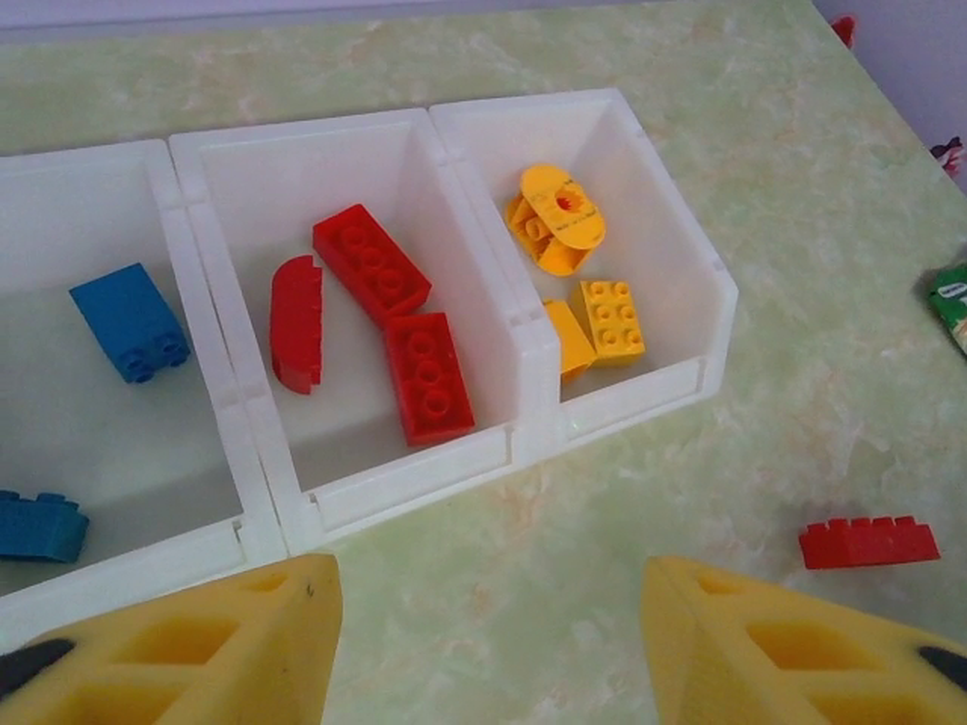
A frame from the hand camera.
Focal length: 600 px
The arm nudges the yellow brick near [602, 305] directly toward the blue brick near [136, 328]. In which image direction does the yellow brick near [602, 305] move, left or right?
left
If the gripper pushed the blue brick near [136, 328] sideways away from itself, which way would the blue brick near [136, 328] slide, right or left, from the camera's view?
left
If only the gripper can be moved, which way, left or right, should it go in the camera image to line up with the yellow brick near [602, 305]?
right
